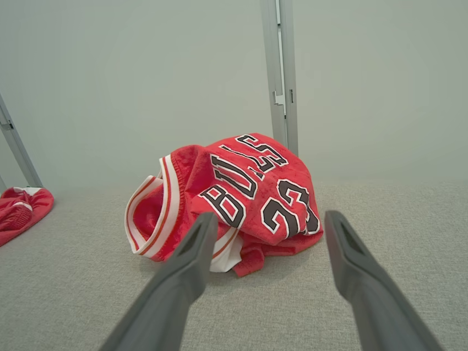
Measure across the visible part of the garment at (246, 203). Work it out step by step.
True span: about 22.5 cm
Opposite edges: (126, 230), (313, 189)
Span in the image = sqrt((313 - 126)^2 + (230 - 189)^2) = 191 px
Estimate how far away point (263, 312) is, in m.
0.251
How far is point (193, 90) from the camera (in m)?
0.787
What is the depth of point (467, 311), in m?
0.230
